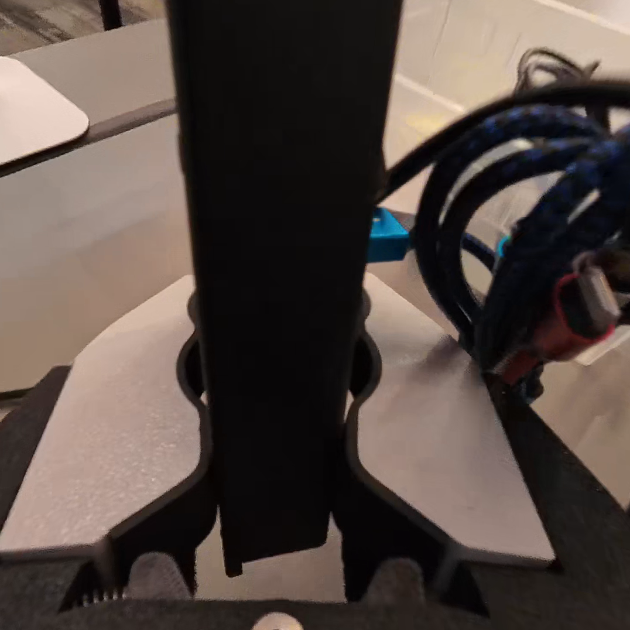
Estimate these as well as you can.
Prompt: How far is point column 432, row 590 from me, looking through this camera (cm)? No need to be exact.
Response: 7

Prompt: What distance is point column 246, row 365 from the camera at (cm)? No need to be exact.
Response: 7

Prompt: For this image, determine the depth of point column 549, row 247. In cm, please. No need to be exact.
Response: 7

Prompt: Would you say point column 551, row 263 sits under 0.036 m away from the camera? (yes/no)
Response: No.

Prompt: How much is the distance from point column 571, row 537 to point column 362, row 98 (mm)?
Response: 63

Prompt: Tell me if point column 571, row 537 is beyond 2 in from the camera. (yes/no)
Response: Yes.

